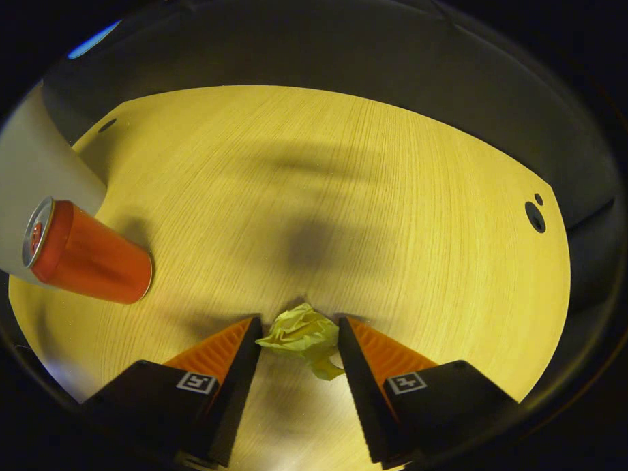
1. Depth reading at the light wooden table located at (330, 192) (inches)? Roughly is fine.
7
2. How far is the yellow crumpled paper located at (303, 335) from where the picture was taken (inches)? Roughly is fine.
5
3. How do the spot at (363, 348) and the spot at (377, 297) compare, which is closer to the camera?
spot at (363, 348)
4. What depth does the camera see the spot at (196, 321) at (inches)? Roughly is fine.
5
